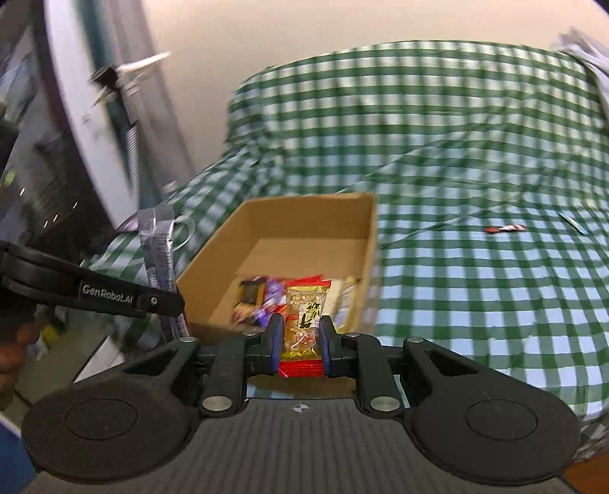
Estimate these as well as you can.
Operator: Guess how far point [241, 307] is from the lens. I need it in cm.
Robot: 44.6 cm
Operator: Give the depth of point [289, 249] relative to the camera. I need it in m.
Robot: 0.595 m
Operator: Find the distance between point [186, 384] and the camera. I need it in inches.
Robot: 2.8 in
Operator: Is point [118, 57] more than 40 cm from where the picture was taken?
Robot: Yes
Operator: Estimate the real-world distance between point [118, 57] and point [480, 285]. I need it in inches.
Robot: 52.1 in
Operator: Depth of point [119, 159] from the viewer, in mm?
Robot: 935 mm
